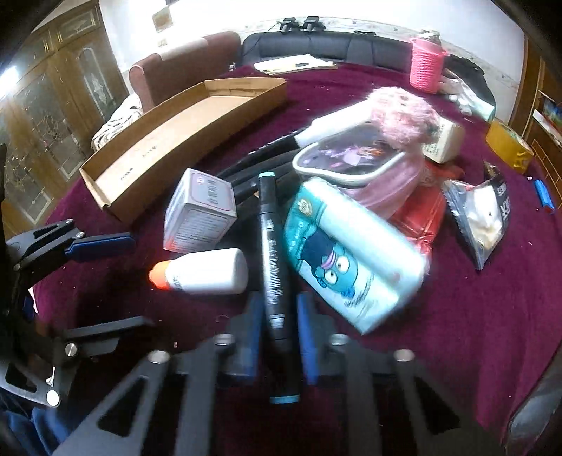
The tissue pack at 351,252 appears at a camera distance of 0.100 meters.
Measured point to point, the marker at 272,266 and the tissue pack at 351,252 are 0.043 meters apart.
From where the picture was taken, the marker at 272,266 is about 0.116 meters away.
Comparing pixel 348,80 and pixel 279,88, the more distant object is pixel 348,80.
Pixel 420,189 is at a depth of 0.136 meters.
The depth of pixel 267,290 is 0.111 meters.
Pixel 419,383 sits 0.050 meters from the camera.
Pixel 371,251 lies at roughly 0.091 meters from the camera.
